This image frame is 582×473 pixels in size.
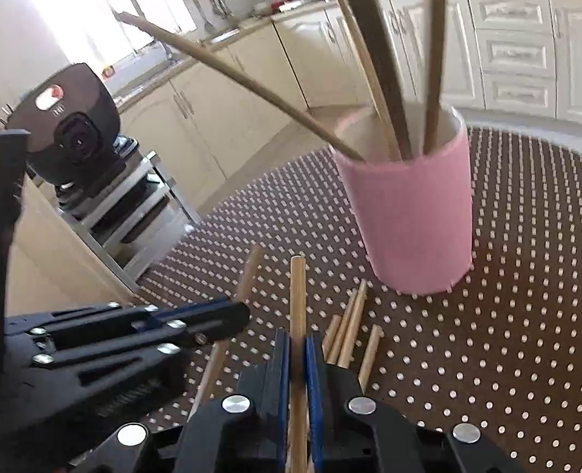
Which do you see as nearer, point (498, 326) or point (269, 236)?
point (498, 326)

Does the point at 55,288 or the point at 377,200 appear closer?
the point at 377,200

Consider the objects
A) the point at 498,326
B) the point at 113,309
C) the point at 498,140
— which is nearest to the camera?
the point at 113,309

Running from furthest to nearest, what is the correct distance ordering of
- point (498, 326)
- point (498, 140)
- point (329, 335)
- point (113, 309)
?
1. point (498, 140)
2. point (329, 335)
3. point (498, 326)
4. point (113, 309)

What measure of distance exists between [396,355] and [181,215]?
86.3cm

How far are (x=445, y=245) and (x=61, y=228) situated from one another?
38.9 cm

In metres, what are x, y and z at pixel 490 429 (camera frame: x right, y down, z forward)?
(0.110, 0.104, 0.139)

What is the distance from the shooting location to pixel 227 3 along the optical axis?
214.8cm

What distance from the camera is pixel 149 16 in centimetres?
183.7

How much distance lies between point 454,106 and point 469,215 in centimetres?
177.1

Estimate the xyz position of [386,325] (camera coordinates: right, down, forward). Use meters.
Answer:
(0.064, 0.059, 0.215)

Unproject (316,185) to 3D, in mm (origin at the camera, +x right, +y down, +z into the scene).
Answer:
(28, -56, 363)

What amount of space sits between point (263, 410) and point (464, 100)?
1.91 meters

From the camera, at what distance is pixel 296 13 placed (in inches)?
66.84

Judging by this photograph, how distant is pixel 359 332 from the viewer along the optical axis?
0.22 metres

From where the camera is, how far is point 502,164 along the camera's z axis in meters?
0.28

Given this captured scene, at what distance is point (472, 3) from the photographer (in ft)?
3.65

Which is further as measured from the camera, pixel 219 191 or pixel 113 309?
pixel 219 191

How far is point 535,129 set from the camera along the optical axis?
51.32 inches

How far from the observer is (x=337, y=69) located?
187.3 centimetres

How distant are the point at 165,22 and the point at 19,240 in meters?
2.34

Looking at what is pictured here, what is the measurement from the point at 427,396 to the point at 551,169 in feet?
0.83

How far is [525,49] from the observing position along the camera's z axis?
110.4 centimetres
